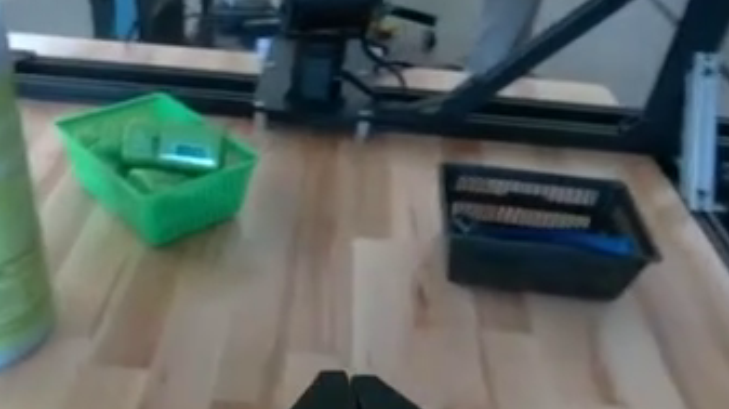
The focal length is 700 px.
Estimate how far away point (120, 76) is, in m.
0.785
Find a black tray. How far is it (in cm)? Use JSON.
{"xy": [498, 200], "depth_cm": 59.6}
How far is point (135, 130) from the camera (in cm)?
56.6
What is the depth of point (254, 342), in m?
0.488
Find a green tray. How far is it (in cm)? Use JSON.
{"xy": [171, 213], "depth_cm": 54.9}
